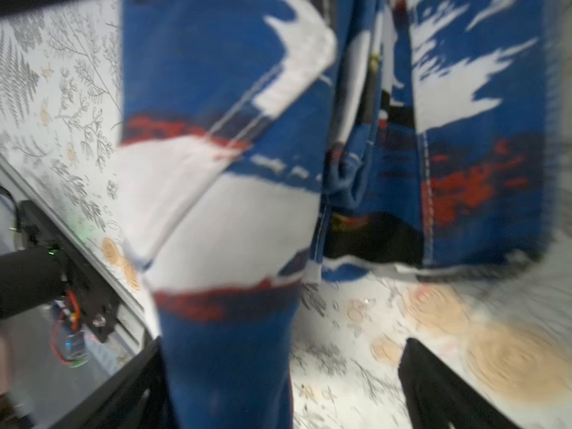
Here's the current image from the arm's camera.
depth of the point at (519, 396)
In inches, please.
4.7 in
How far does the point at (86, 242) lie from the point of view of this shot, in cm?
26.8 cm
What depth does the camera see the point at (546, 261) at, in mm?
106 mm
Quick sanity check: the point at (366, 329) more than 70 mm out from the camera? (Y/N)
Y
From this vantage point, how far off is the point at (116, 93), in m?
0.204 m
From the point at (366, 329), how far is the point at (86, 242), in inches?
11.9 in
